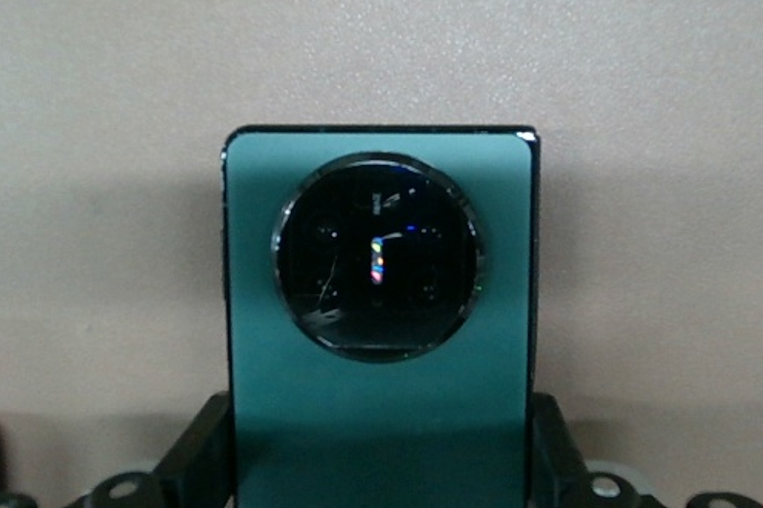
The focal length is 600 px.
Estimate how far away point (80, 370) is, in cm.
14.9
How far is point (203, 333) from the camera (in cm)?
14.8
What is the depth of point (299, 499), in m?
0.137
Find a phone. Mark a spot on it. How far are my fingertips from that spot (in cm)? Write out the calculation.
Where the fingertips would meet: pixel (381, 418), depth: about 16.4 cm
Phone: pixel (380, 243), depth: about 12.7 cm
Ahead = object depth - fingertip depth = 12.7 - 16.4 = -3.7 cm
Right of the fingertips: about 0.2 cm
Down from the fingertips: about -5.1 cm
Straight-line distance = sqrt(ahead^2 + right^2 + down^2) = sqrt((-3.7)^2 + 0.2^2 + (-5.1)^2) = 6.3 cm
